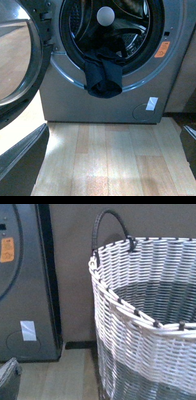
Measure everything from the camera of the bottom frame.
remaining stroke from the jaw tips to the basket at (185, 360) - 18.0 centimetres.
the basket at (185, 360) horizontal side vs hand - Right.
